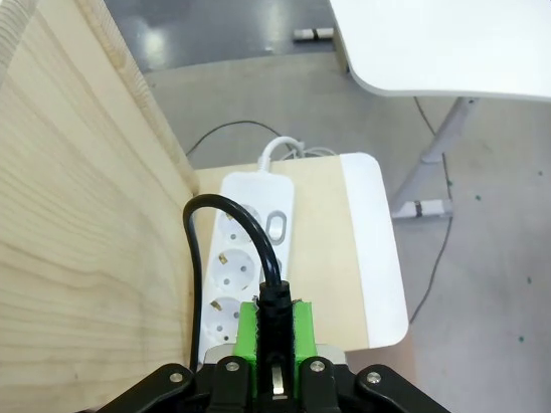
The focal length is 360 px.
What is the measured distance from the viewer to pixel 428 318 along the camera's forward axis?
122.2 centimetres

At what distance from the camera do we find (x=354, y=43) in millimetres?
535

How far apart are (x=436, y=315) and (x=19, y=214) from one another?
1371mm

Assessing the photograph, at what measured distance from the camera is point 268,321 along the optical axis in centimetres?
13.2

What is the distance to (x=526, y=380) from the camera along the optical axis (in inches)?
43.02

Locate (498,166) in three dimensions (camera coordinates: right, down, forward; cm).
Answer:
(101.1, -19.3, 144.0)

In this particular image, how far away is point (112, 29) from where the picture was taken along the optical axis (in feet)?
0.569

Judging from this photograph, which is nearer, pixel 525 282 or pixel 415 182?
pixel 415 182

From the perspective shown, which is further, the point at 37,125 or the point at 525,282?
the point at 525,282

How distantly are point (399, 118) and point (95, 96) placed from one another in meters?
1.555

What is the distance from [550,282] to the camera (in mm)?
1231

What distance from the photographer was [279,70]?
1.667 metres

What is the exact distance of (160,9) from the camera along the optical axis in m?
1.881

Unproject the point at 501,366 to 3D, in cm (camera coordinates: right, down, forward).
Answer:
(88.3, 60.2, 112.6)

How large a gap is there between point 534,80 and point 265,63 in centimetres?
136.2

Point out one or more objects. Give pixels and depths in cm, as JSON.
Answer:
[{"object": "white riser", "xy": [370, 248], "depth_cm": 34.8}, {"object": "power strip", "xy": [250, 267], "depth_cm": 30.7}]

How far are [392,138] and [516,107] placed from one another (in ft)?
2.602

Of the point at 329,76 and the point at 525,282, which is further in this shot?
the point at 329,76
